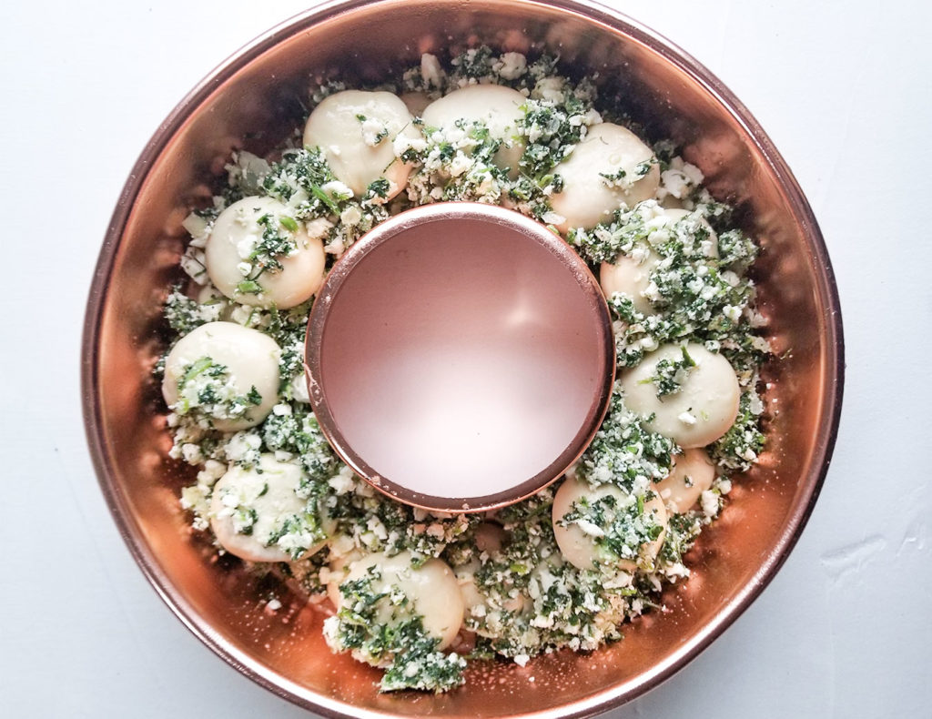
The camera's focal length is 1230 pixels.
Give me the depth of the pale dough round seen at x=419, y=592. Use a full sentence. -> Seen from the camera, the pale dough round seen at x=419, y=592 lies at a depth of 38.7 centimeters.
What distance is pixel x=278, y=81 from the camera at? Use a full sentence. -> Seen from the camera, pixel x=278, y=81 lies at a depth of 39.0 centimeters.
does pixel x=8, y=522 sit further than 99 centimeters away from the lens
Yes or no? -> No.
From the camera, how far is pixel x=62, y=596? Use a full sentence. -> From the viewpoint of this photo, pixel x=62, y=596 is 42.0 centimeters away.
